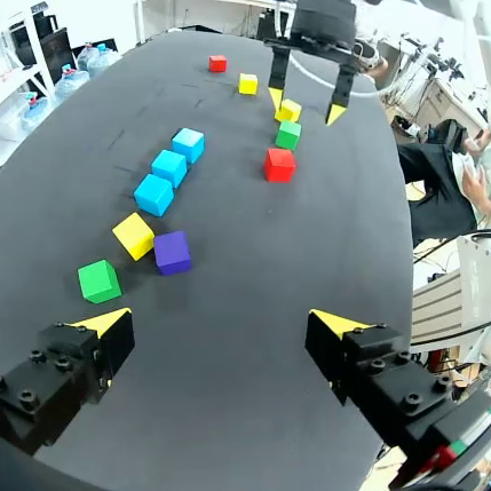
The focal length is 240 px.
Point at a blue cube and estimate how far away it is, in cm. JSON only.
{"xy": [153, 193], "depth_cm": 24.3}
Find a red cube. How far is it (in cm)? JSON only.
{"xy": [280, 161], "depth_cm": 27.5}
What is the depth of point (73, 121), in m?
0.35
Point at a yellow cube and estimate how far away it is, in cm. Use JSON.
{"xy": [135, 236], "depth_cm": 21.8}
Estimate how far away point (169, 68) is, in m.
0.45
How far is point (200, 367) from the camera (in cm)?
19.1
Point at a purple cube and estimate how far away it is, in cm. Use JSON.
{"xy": [171, 245], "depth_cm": 21.7}
